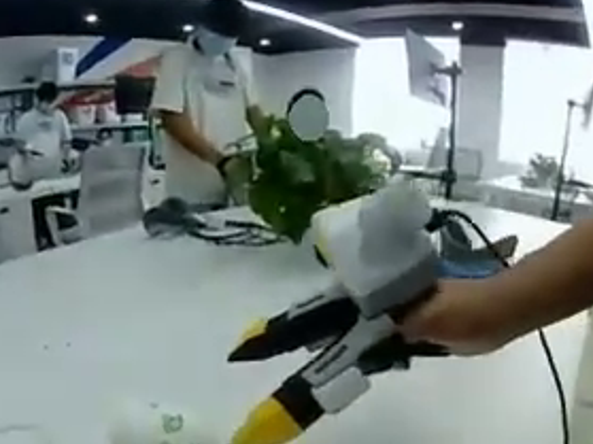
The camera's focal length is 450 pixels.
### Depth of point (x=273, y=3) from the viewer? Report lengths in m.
Its depth is about 5.449 metres.

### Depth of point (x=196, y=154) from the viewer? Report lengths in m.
Its depth is about 1.680 metres.

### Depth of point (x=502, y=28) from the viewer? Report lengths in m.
Its depth is about 5.147 metres.

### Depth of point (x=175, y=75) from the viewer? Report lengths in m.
Its depth is about 1.703 metres.

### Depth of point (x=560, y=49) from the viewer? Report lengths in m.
Its depth is about 4.740 metres.

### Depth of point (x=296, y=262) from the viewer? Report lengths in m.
Its depth is about 0.957 metres.

